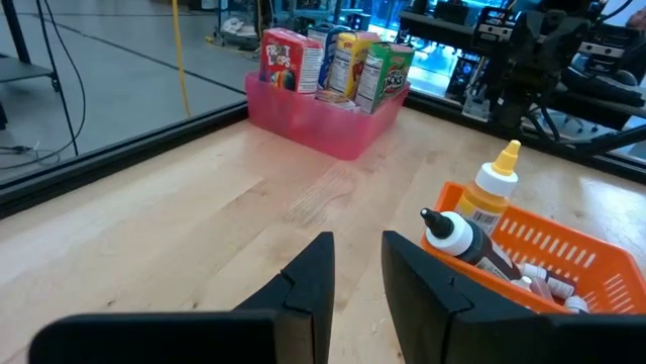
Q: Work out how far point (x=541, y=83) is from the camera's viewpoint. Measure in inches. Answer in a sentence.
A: The depth of point (x=541, y=83) is 22.3 inches.
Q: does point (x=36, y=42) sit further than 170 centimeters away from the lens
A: Yes.
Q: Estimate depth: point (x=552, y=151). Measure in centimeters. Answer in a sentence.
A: Relative to the camera, point (x=552, y=151) sits at a depth of 59.7 centimeters.
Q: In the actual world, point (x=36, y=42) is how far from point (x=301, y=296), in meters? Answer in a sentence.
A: A string stretched from point (x=36, y=42) to point (x=301, y=296) would measure 4.144 meters.
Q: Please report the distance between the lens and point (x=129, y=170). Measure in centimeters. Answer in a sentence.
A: The z-distance from the camera to point (x=129, y=170) is 32.6 centimeters.
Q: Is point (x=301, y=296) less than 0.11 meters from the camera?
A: Yes.
